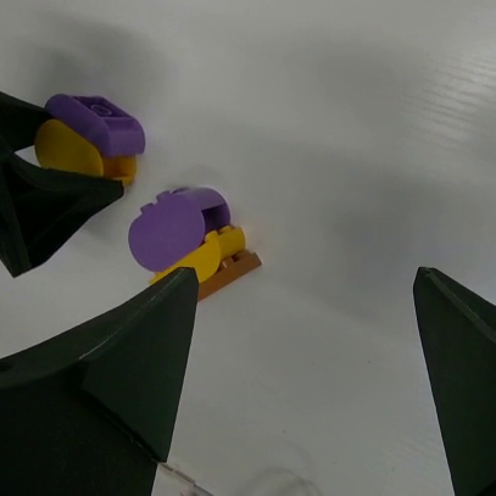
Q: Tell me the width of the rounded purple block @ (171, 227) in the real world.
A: 4.1 cm.
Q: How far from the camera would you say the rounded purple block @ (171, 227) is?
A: 29.6 cm.
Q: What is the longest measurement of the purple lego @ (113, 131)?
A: 6.0 cm.
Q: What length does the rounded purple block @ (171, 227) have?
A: 6.7 cm.
